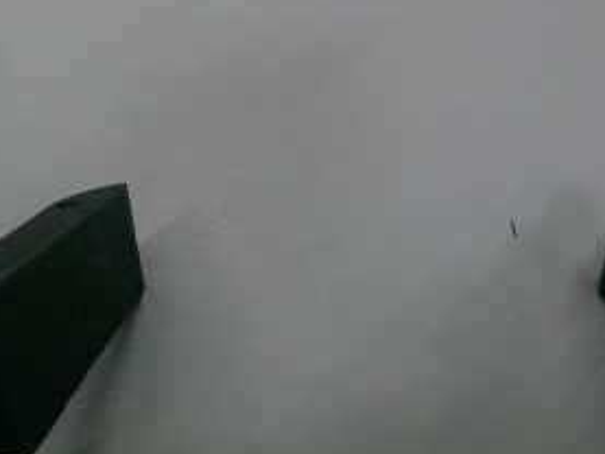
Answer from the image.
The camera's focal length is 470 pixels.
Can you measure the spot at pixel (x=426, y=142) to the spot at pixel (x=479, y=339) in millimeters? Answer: 46mm.
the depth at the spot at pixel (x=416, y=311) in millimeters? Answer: 94mm.
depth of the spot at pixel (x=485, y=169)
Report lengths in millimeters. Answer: 106mm.
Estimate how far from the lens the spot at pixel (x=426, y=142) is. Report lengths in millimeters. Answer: 109mm.
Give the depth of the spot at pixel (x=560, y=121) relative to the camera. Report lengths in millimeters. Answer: 110mm.
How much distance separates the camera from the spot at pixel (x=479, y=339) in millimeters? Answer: 91mm.
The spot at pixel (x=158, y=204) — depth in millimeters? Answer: 105mm.
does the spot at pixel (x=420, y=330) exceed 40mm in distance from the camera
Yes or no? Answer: Yes.
